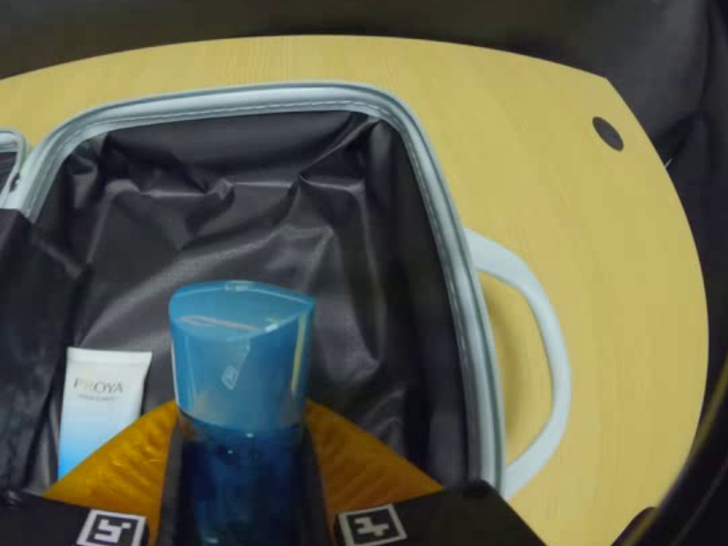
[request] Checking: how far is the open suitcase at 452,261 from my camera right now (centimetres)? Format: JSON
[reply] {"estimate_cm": 19.2}
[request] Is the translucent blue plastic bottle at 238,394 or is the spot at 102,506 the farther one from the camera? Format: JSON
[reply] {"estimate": "translucent blue plastic bottle at 238,394"}
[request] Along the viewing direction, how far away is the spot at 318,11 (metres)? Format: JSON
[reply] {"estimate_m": 0.465}
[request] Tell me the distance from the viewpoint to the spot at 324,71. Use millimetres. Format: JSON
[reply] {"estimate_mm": 389}
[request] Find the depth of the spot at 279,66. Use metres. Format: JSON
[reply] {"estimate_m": 0.386}
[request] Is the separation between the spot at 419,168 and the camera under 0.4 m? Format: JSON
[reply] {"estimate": true}
